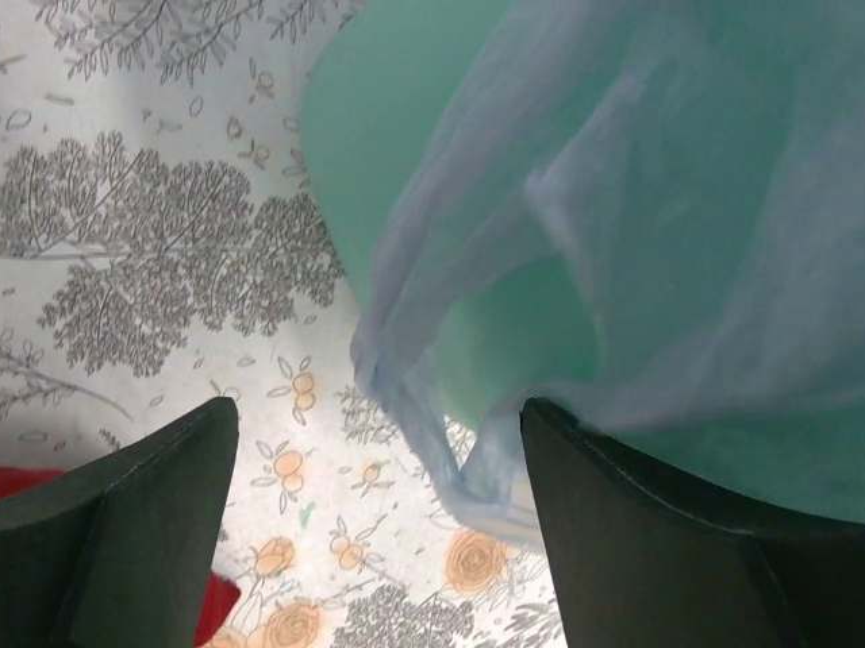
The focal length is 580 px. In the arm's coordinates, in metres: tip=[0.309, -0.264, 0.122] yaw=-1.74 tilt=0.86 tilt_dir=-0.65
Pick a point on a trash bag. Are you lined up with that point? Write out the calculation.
Trash bag: at (596, 178)
Where the gripper would land if lowered vertically: (261, 343)
Error right in the picture ≈ 0.024 m
Error up in the picture ≈ 0.053 m
Picture right, in the arm's axes = (cos(yaw), sin(yaw)) = (cos(-1.74), sin(-1.74)) = (-0.168, -0.986)
Picture up, in the arm's axes = (-sin(yaw), cos(yaw)) = (0.986, -0.168)
Move = error right × picture right + error up × picture up = 0.024 × (-0.168, -0.986) + 0.053 × (0.986, -0.168) = (0.048, -0.033) m
Target = tip + move = (0.309, -0.264) + (0.048, -0.033) = (0.357, -0.297) m
Length of the move = √(0.048² + (-0.033)²) = 0.058 m
Lined up (within 0.02 m)? 0.058 ≥ 0.02, so no
